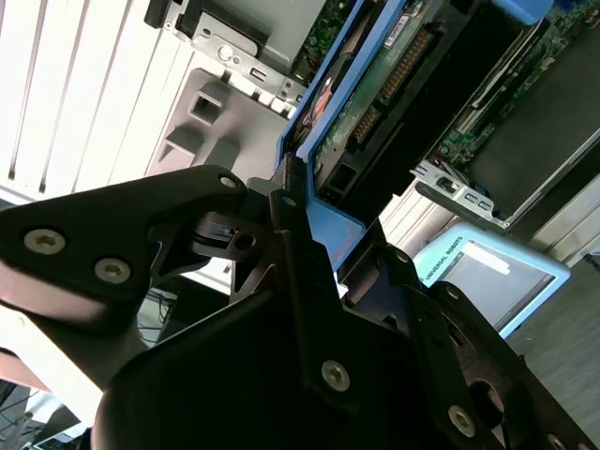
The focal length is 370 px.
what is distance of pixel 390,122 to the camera Roughly 12.5 cm.
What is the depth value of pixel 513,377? Roughly 9.6 cm.
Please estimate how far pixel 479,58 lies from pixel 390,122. Roughly 3.2 cm.
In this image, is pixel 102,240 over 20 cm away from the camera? No.
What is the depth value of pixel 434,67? Roughly 11.6 cm.
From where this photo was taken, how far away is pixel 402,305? Roughly 10.1 cm.
